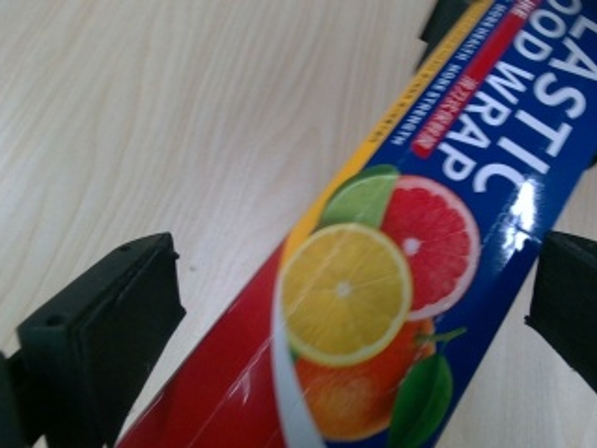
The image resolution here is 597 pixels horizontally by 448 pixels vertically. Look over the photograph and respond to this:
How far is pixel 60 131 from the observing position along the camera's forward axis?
0.250 metres

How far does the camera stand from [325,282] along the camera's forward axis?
0.091 meters

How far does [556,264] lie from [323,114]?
0.201 meters

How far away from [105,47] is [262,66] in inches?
4.16

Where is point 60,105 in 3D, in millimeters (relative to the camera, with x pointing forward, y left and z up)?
(257, 148, 74)

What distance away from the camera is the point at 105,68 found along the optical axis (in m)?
0.269

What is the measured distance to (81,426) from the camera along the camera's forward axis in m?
0.064

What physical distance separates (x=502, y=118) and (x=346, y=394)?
0.080 metres

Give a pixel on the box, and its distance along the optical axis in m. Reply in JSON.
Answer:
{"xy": [387, 290], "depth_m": 0.090}

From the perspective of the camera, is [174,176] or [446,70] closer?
[446,70]

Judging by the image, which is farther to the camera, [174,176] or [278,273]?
[174,176]

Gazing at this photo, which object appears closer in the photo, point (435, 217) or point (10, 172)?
point (435, 217)

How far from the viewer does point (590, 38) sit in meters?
0.113

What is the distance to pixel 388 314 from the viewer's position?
8.9cm

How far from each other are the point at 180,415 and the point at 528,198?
0.308 feet

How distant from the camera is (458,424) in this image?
196mm

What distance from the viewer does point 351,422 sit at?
84 millimetres

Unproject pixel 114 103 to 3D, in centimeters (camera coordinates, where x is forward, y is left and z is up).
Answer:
(25.9, 11.5, 7.6)
